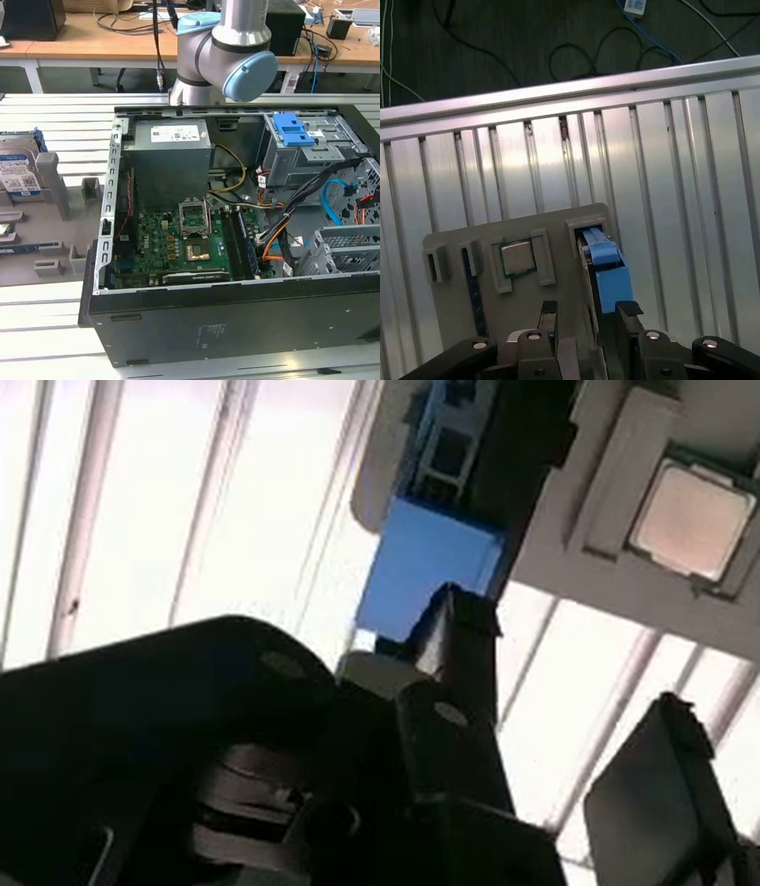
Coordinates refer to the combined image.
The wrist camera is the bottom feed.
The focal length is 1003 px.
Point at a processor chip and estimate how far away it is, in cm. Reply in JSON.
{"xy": [693, 519], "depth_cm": 32.2}
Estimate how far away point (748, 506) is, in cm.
31.6
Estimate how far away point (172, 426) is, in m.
0.327
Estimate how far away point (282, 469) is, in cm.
33.3
